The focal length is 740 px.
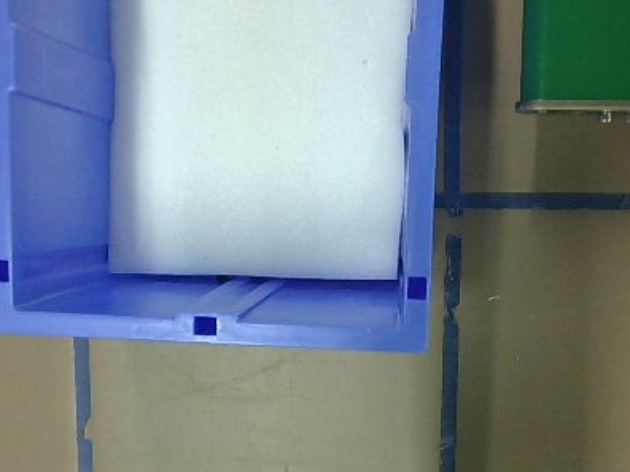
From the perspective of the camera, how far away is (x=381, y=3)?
0.419 meters

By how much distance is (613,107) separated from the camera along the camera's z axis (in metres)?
0.366

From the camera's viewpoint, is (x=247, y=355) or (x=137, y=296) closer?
(x=137, y=296)

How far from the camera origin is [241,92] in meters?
0.432

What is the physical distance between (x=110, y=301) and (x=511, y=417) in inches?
9.89

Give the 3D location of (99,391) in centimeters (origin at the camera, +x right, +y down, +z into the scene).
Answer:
(-14.0, 10.2, 48.5)

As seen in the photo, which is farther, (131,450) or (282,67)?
(131,450)

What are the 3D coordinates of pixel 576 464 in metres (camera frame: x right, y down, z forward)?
(0.166, 0.145, 0.447)

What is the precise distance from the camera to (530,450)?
45.1 centimetres

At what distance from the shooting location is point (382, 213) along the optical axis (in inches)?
16.86

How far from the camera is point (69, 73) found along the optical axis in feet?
1.302

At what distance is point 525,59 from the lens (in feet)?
1.225

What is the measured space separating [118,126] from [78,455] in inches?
8.60

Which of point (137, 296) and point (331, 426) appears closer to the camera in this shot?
point (137, 296)

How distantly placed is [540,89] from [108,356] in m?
0.311

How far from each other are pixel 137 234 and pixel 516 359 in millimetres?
243

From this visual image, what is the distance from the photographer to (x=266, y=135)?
432 mm

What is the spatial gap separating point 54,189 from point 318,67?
0.157m

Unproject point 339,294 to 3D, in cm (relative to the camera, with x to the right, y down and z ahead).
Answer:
(1.4, 3.4, 42.8)

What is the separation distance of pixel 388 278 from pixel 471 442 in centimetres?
12.2

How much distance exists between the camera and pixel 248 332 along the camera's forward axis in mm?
332
